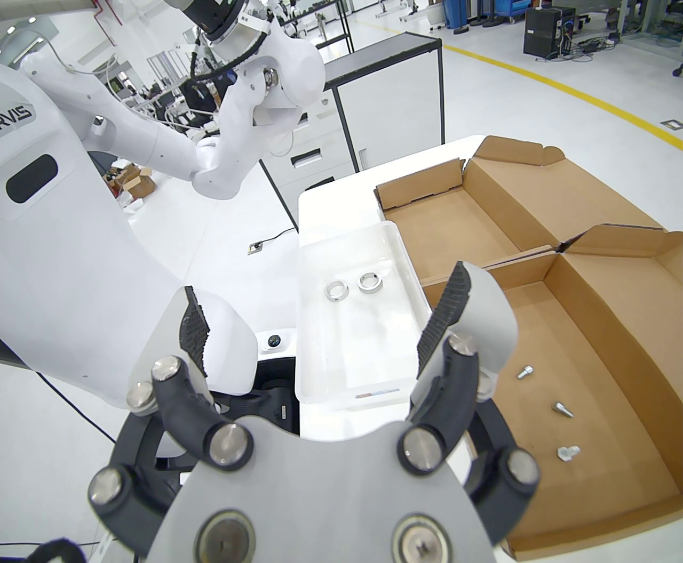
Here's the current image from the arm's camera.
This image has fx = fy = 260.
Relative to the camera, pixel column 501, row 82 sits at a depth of 8.2 feet.
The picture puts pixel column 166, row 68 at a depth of 13.7 feet.
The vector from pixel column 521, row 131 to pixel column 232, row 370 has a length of 8.4 feet.
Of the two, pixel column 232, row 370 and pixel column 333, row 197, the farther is pixel column 333, row 197.
